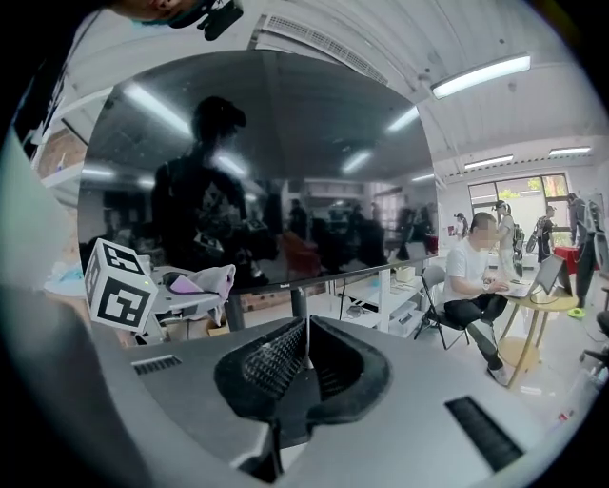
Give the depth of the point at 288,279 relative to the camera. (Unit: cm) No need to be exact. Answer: 32 centimetres
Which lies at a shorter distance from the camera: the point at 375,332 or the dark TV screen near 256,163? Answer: The point at 375,332
